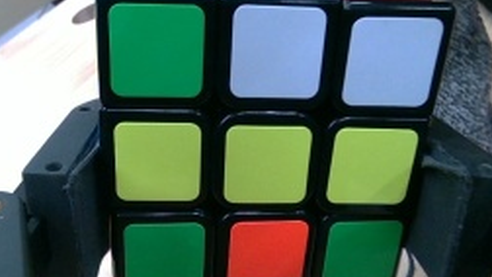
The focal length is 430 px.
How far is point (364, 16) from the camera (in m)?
0.072
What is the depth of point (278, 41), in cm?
7.4
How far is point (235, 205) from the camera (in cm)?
8.4
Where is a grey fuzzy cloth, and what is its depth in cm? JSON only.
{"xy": [465, 112], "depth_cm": 16.1}
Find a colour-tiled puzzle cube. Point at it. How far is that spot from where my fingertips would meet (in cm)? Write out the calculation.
Where the fingertips would meet: at (240, 128), depth ≈ 11.2 cm
Colour-tiled puzzle cube: at (270, 80), depth ≈ 7.6 cm
Forward = object depth - fingertip depth = 7.6 - 11.2 = -3.6 cm
Right of the fingertips ≈ 0.2 cm
Down from the fingertips ≈ -0.9 cm
Total distance = sqrt(forward^2 + right^2 + down^2) = sqrt((-3.6)^2 + 0.2^2 + (-0.9)^2) = 3.7 cm
